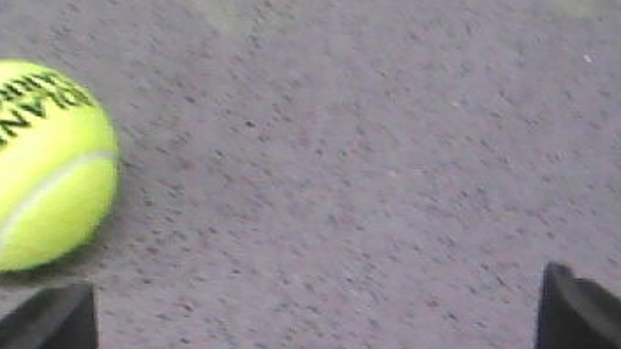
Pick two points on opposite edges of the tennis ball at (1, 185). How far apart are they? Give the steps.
Physical size ~ 6.5 cm
Opposite edges: (1, 60), (1, 270)
Size in pixels = 270 - 60 = 210 px
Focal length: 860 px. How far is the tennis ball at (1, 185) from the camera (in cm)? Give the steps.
Depth = focal length * physical size / size in pixels = 860 * 6.5 / 210 = 26.6 cm
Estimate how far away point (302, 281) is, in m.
0.318
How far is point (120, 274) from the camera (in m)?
0.304
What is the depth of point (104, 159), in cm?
27.6
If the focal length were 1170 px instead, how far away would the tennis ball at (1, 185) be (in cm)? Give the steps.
Depth = focal length * physical size / size in pixels = 1170 * 6.5 / 210 = 36.2 cm
